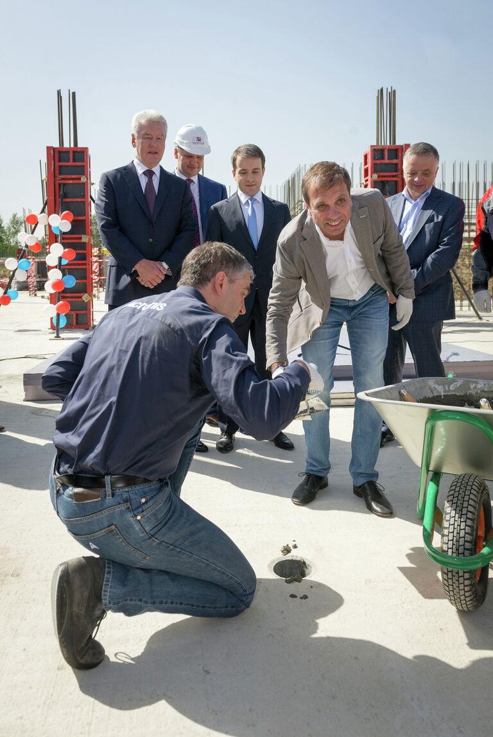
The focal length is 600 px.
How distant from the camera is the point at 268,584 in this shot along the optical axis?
2.04 meters

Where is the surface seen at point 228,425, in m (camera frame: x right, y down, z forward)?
(-0.11, 0.34, 3.60)

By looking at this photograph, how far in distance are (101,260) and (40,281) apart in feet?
11.9

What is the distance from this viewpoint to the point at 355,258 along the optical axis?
264cm

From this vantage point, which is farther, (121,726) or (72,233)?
(72,233)

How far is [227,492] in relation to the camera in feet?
9.50

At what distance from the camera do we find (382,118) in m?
11.8

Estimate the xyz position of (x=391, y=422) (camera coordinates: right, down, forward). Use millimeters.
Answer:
(494, 183, 2047)

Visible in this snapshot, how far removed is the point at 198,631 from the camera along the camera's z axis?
1.78 metres

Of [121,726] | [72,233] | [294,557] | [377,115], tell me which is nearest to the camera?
[121,726]

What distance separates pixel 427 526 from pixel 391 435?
6.11ft

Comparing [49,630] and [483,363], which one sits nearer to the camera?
[49,630]

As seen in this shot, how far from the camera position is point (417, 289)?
3.26 metres

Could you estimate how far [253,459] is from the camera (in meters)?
3.40

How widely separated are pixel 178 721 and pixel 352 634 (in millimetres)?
580

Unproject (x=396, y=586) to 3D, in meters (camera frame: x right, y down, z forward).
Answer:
(0.50, 0.73, 2.01)

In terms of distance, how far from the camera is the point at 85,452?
5.16 ft

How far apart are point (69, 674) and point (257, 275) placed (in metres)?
2.44

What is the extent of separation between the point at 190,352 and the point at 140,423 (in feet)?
0.73

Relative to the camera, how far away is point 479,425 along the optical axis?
1748 millimetres

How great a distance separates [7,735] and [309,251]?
1.99m

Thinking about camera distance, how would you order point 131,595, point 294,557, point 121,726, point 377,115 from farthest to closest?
1. point 377,115
2. point 294,557
3. point 131,595
4. point 121,726

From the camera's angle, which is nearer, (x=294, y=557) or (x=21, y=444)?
(x=294, y=557)
